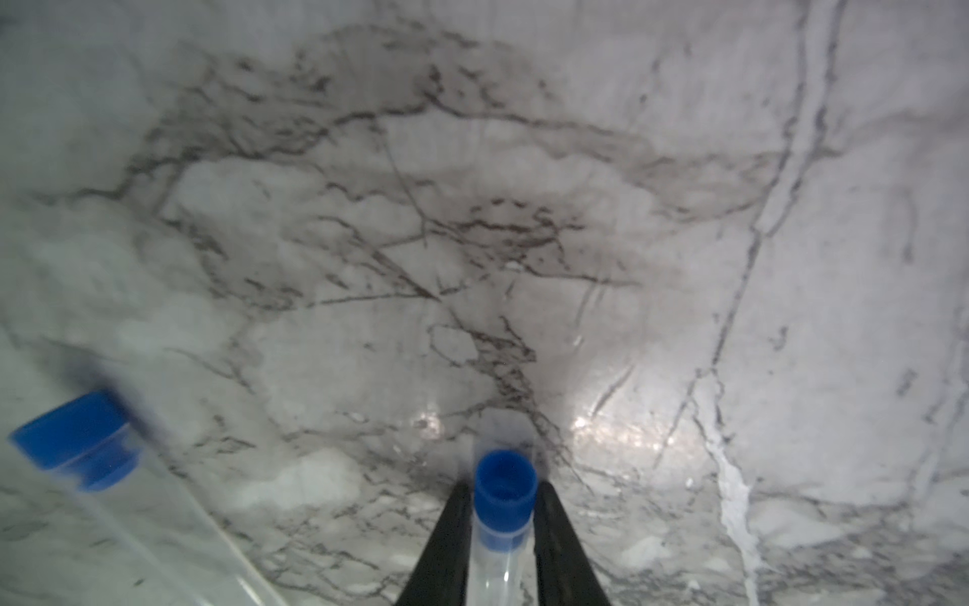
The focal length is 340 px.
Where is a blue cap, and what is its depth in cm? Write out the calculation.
Position in the image: (506, 478)
Opposite edges: (474, 489), (536, 494)
Size in the image = √((536 - 474)² + (494 - 489)²) = 62 px
Actual size ≈ 1.5 cm
Distance = focal length × actual size / size in the image = 340 × 1.5 / 62 = 8.2 cm
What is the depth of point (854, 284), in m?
0.072
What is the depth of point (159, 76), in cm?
6.1
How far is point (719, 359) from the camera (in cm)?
7.9
